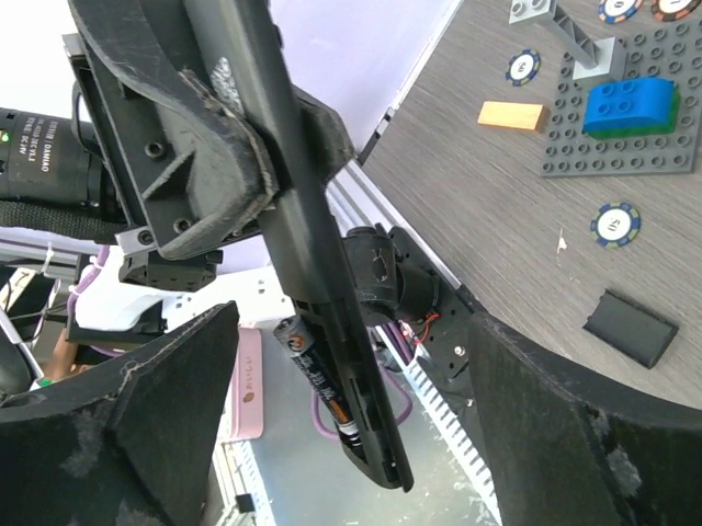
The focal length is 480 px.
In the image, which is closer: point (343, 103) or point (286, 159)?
point (286, 159)

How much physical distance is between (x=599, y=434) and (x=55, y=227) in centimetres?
27.0

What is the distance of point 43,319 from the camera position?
69.9cm

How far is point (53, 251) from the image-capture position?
2.081 feet

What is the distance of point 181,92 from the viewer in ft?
0.449

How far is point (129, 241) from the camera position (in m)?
0.176

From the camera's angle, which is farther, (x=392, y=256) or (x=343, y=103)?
(x=343, y=103)

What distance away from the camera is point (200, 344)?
0.377 feet

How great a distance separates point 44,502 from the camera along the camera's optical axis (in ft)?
0.203

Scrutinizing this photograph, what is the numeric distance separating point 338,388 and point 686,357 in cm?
32.7

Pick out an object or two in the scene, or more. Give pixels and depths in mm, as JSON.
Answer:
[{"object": "black remote", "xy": [314, 258], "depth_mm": 121}]

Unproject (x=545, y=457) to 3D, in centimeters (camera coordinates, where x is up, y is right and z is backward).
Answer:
(-3.5, 3.5, -8.5)

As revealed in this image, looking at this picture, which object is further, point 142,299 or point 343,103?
point 343,103

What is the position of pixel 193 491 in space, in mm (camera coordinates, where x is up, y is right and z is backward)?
(-54, -37, -112)

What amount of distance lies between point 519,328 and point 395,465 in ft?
1.158

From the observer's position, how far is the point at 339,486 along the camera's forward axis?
1.984 feet

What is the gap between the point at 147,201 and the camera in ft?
0.555

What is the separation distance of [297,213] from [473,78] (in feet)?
1.665
